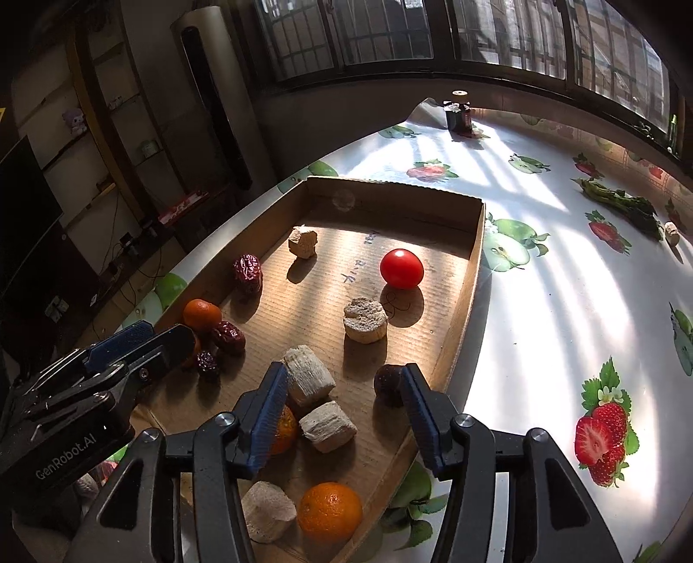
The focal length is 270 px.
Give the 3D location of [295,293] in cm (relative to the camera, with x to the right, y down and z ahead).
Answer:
(-3.9, -0.4, 21.7)

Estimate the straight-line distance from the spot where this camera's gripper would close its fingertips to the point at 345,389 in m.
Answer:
0.034

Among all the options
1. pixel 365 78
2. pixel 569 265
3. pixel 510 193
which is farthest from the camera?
pixel 365 78

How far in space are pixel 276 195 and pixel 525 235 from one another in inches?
11.44

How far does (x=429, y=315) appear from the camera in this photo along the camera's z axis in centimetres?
18.1

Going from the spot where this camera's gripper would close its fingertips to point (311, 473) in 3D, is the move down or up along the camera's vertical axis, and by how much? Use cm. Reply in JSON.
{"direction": "down", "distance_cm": 6.2}

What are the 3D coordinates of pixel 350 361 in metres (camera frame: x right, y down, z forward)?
(0.005, 0.040, 0.169)

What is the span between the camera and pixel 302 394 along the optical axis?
136 mm

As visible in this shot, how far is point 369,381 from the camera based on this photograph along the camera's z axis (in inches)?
6.21

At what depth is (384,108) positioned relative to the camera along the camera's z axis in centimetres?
111.5

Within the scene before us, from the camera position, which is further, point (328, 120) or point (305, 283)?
point (328, 120)

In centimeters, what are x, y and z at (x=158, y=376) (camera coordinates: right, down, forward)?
(-8.5, 3.6, 9.8)

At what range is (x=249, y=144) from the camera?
1508mm

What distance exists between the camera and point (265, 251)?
0.876ft

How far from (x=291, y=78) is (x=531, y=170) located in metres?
1.802

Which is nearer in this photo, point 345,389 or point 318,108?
point 345,389

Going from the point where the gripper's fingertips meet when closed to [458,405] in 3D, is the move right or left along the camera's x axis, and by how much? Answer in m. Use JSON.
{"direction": "right", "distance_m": 0.067}

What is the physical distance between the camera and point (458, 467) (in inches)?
2.46

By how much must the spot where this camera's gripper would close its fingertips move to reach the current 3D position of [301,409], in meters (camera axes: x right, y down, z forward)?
(-0.026, 0.030, 0.022)

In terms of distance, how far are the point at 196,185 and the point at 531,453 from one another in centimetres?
202.3

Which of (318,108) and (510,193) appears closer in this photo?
(510,193)

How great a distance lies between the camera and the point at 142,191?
4.290 ft

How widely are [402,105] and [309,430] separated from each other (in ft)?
4.676

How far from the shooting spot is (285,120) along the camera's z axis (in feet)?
4.939

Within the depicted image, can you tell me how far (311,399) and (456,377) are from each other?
0.089 metres

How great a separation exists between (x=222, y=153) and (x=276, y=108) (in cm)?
49.0

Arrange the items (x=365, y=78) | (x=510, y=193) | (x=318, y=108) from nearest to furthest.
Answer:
(x=510, y=193), (x=365, y=78), (x=318, y=108)
